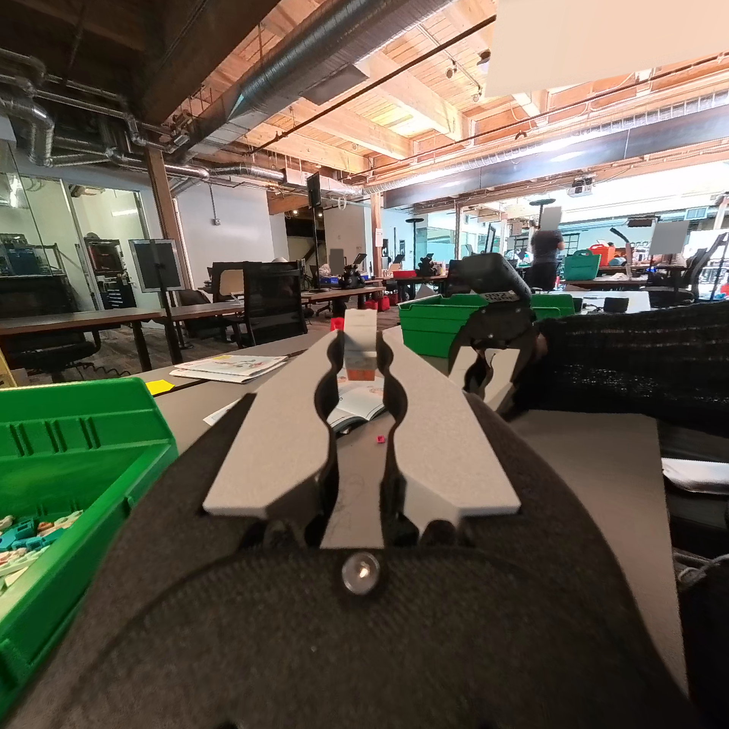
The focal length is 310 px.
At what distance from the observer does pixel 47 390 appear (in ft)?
0.721

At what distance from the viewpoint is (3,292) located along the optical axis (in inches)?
88.24

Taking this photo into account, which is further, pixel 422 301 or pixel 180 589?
pixel 422 301

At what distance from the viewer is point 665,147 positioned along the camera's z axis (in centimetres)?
419.1

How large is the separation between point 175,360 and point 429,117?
5.041 metres

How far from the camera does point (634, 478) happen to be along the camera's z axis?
0.246 m

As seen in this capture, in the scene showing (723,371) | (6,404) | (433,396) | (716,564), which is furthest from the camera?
(723,371)

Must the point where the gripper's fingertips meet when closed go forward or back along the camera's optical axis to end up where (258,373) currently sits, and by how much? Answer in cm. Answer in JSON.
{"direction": "forward", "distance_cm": 40.4}

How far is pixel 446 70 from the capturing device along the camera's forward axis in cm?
392.6

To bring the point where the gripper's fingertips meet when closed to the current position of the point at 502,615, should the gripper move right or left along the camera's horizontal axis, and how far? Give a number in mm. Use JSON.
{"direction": "right", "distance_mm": 20}

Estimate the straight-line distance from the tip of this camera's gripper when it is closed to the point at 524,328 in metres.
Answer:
0.249

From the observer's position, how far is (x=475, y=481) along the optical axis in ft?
0.227

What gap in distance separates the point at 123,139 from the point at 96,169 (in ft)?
2.943

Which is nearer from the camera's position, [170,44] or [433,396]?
[433,396]

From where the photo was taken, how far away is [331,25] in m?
2.311

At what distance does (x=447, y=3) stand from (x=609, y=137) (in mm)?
4142

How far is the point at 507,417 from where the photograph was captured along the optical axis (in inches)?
13.89

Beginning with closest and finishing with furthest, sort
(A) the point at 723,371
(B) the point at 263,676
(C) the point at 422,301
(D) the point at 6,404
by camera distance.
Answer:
(B) the point at 263,676 → (D) the point at 6,404 → (A) the point at 723,371 → (C) the point at 422,301

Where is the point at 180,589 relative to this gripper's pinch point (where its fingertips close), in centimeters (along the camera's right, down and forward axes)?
(-3.0, 5.1, -10.3)

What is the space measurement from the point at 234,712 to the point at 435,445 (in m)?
0.057

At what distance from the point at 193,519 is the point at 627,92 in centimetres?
660.7

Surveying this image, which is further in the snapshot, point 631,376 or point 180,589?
point 631,376

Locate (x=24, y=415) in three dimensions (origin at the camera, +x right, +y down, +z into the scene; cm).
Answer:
(-24.6, 3.7, 22.2)

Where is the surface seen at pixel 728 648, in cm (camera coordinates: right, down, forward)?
(15.8, 12.4, 13.3)

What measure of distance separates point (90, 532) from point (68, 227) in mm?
6784

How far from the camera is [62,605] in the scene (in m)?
0.137

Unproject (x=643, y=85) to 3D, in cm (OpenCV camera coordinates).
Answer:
(359.2, -359.2, 394.0)
